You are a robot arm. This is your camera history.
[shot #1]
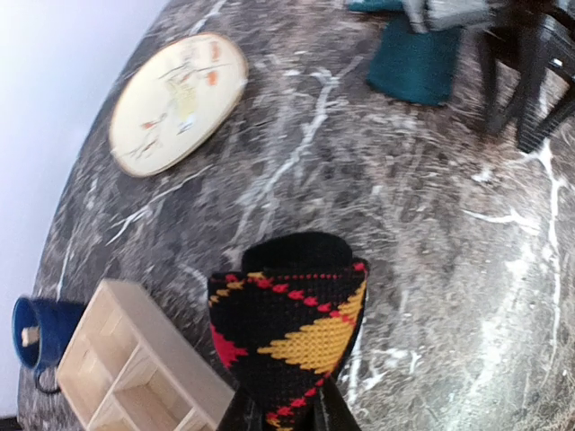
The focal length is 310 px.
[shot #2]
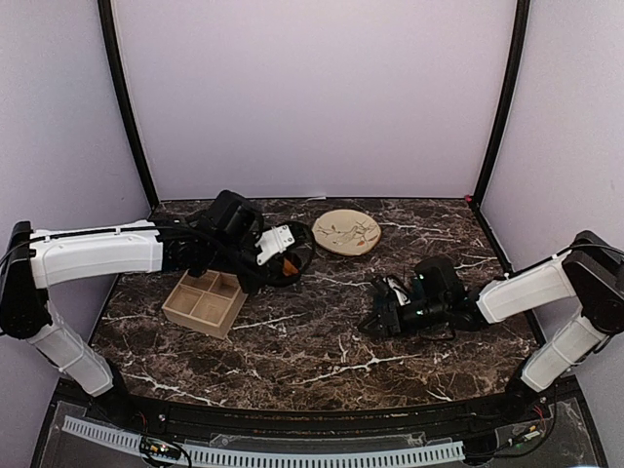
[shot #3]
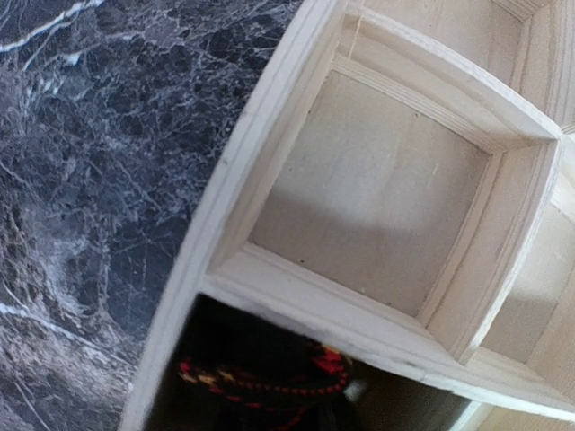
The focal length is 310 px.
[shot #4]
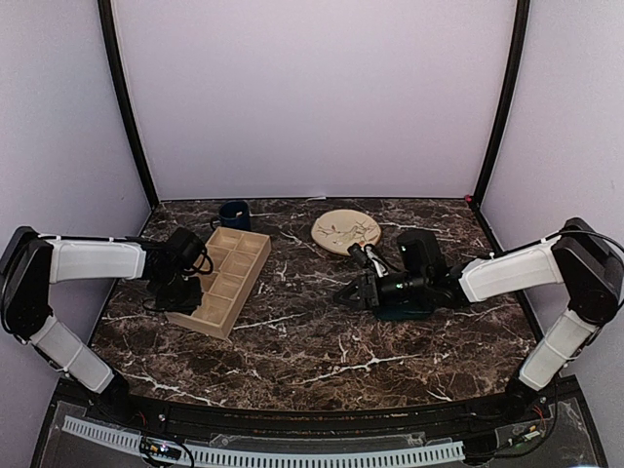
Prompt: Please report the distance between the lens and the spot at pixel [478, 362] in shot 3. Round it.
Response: 0.08 m

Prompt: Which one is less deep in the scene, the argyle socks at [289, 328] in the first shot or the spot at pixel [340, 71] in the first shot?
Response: the argyle socks at [289, 328] in the first shot

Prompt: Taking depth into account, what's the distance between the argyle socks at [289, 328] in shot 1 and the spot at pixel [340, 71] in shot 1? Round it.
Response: 0.29 m

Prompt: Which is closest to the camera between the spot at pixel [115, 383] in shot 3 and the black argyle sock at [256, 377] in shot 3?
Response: the black argyle sock at [256, 377] in shot 3

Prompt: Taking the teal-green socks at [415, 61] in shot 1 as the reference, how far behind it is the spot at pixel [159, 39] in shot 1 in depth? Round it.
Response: 0.17 m

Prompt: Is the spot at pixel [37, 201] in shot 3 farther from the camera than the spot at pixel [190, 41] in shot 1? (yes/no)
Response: no

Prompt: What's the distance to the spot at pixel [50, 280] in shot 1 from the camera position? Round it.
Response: 0.38 m

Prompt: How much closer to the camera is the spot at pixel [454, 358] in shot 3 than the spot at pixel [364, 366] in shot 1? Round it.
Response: 0.15 m

